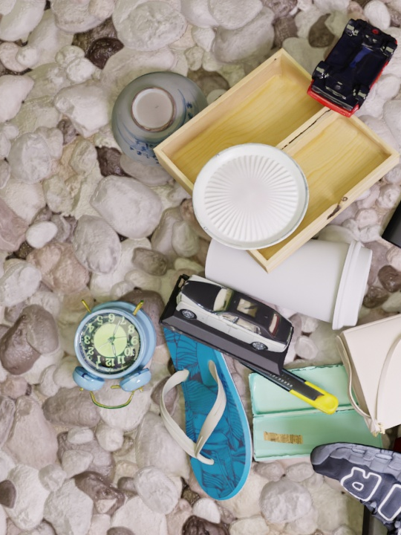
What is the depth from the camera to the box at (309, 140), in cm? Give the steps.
Edges: (217, 98), (337, 216)
Real span parallel to the image plane ≈ 23.9 cm
Span in pixels = sqrt((337 - 217)^2 + (216 - 98)^2) = 168 px
Focal length ≈ 680 px
Depth = focal length * real span / span in pixels = 680 * 23.9 / 168 = 96.7 cm
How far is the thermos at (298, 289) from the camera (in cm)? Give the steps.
Edges: (204, 276), (367, 281)
Real span parallel to the image plane ≈ 23.4 cm
Span in pixels = sqrt((367 - 204)^2 + (281 - 276)^2) = 163 px
Depth = focal length * real span / span in pixels = 680 * 23.4 / 163 = 97.6 cm
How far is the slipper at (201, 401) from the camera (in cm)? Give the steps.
Edges: (182, 334), (222, 500)
Real span parallel to the image plane ≈ 24.6 cm
Span in pixels = sqrt((222 - 182)^2 + (500 - 334)^2) = 171 px
Depth = focal length * real span / span in pixels = 680 * 24.6 / 171 = 97.8 cm
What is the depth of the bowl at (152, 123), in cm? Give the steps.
Edges: (187, 77), (123, 153)
Real span parallel to the image plane ≈ 14.8 cm
Span in pixels = sqrt((187 - 123)^2 + (153 - 77)^2) = 99 px
Depth = focal length * real span / span in pixels = 680 * 14.8 / 99 = 101.7 cm
